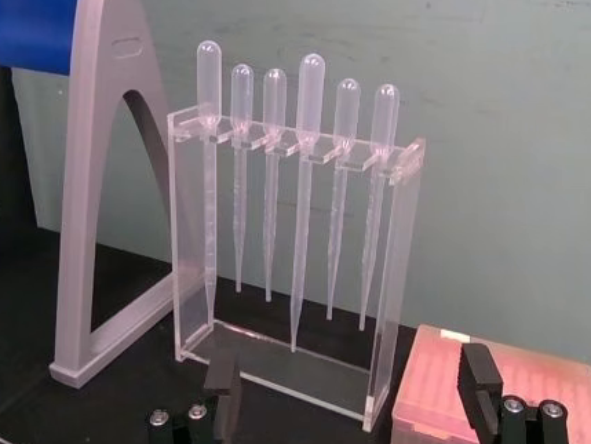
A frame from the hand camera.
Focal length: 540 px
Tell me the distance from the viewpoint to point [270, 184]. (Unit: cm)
about 34.8 centimetres
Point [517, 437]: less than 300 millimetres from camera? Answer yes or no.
yes
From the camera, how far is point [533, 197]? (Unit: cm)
about 66.3 centimetres
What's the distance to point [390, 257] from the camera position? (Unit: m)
about 0.316 metres
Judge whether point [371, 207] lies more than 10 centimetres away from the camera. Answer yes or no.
yes
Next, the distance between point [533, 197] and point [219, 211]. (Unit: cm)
about 45.2 centimetres
